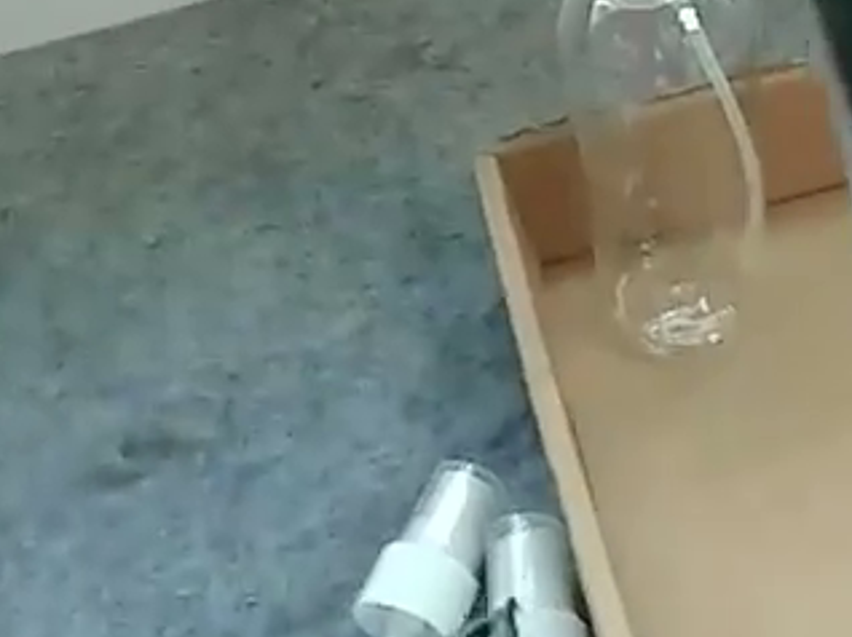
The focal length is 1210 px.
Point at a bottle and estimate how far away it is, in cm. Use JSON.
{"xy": [655, 20], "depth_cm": 23.2}
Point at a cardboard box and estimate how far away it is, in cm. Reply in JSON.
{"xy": [751, 501], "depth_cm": 27.2}
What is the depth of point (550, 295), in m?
0.32
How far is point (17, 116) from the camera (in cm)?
40.6
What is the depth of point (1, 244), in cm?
36.8
